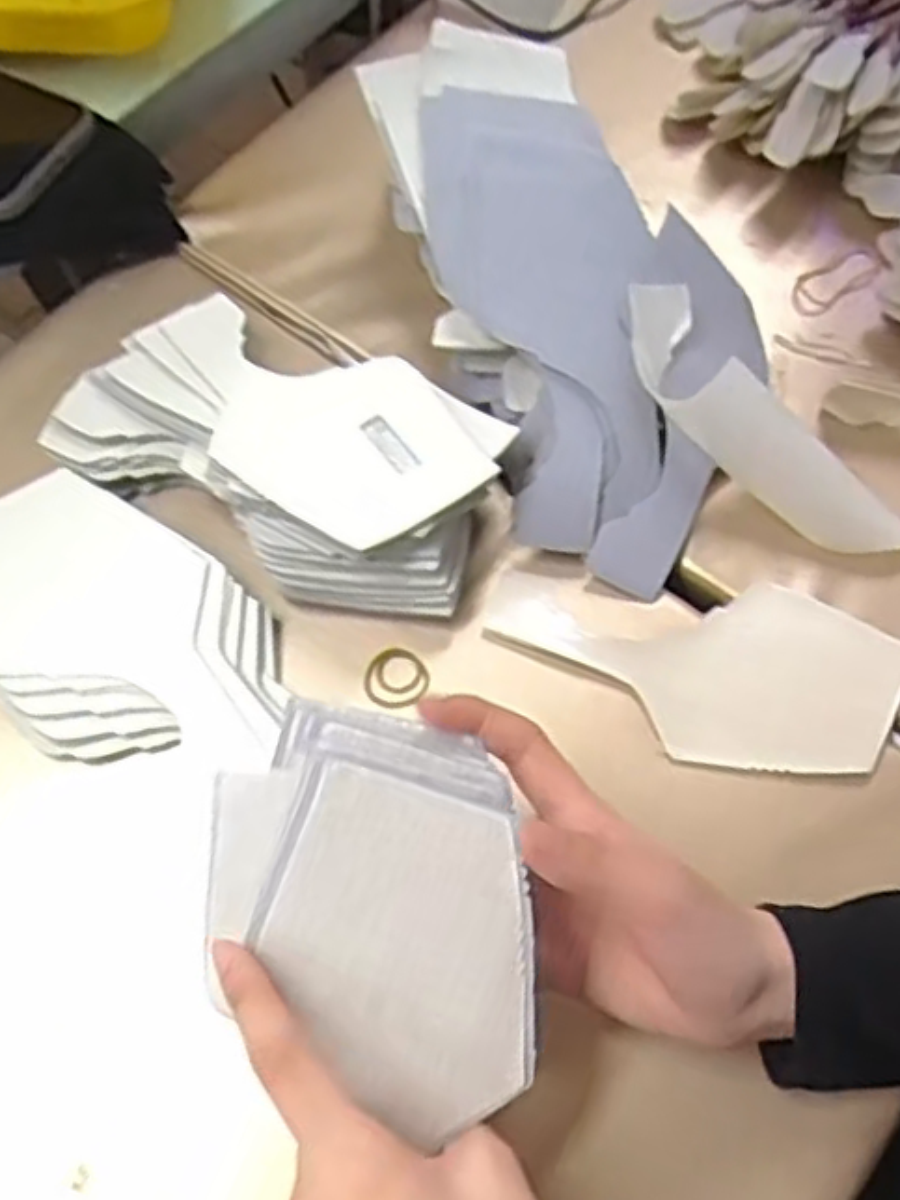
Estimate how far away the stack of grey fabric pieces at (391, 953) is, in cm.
36.1
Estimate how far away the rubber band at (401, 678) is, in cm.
47.6
